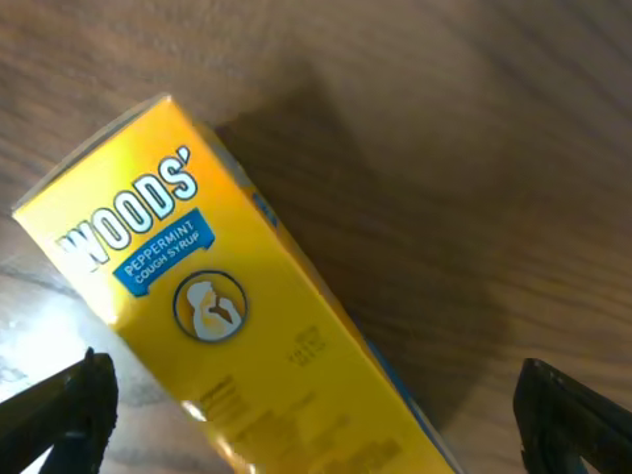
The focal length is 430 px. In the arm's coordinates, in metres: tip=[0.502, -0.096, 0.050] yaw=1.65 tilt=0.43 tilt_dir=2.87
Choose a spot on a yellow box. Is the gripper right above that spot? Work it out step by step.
Yellow box: pixel (227, 316)
Going straight down, the gripper lands at: (313, 391)
Error right in the image ≈ -0.019 m
Error up in the image ≈ 0.018 m
Image right, in the arm's axes = (cos(yaw), sin(yaw)) = (cos(1.65), sin(1.65)) = (-0.079, 0.997)
Image up, in the arm's axes = (-sin(yaw), cos(yaw)) = (-0.997, -0.079)
Move = error right * image right + error up * image up = -0.019 * (-0.079, 0.997) + 0.018 * (-0.997, -0.079) = (-0.016, -0.020) m
New position = tip + move = (0.502, -0.096) + (-0.016, -0.020) = (0.486, -0.116) m
Distance to move = sqrt((-0.016)^2 + (-0.020)^2) = 0.026 m
Lined up (within 0.02 m)? 0.026 >= 0.02, so no
